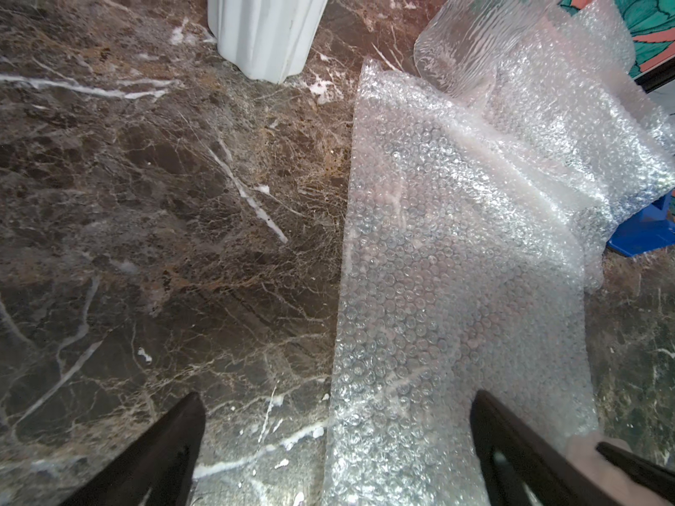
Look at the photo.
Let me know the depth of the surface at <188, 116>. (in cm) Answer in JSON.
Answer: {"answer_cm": 20.4}
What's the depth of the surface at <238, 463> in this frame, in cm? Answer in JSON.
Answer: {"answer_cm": 17.3}
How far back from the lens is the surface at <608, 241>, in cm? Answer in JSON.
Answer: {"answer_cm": 39.7}
